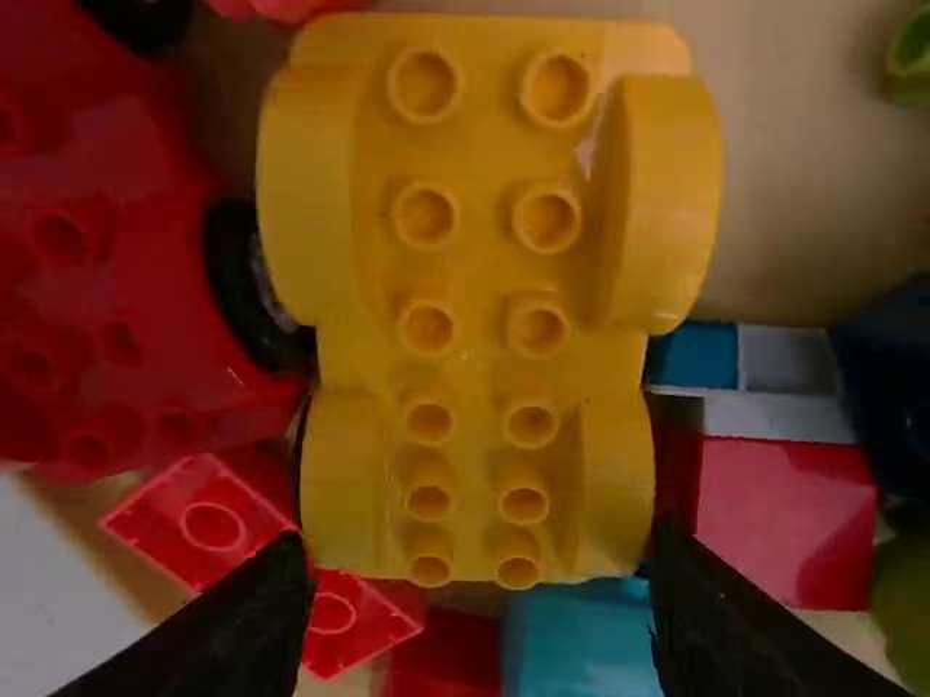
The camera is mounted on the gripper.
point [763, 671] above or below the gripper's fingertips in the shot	Below
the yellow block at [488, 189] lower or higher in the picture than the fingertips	Higher
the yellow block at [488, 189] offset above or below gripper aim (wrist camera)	Up 2 in
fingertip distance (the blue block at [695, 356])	2 in
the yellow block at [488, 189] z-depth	3 in
